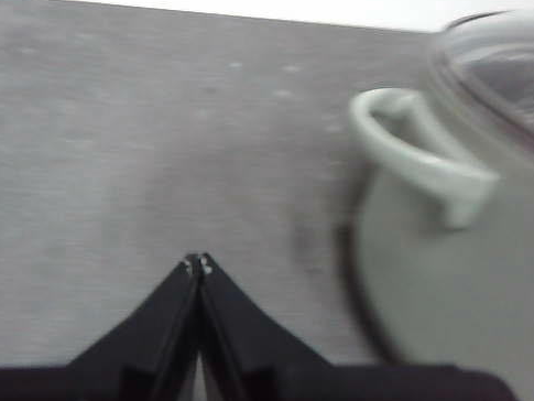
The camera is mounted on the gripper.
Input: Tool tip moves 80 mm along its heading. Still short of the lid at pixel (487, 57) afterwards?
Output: yes
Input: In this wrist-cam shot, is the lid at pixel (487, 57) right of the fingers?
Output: yes
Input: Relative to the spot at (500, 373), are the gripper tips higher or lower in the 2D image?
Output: higher
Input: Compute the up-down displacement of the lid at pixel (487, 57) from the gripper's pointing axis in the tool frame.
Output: 32 mm up
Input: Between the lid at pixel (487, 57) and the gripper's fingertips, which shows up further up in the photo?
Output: the lid at pixel (487, 57)
